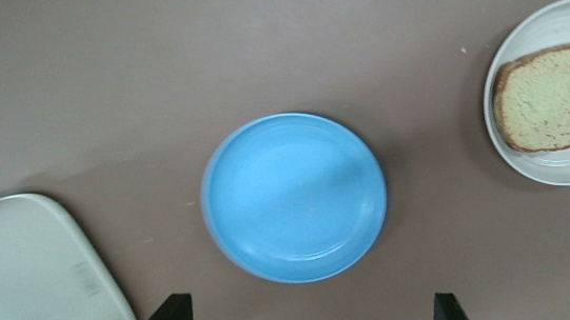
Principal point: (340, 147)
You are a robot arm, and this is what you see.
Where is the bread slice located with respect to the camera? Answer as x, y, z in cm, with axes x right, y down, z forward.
(23.6, -5.5, 43.5)
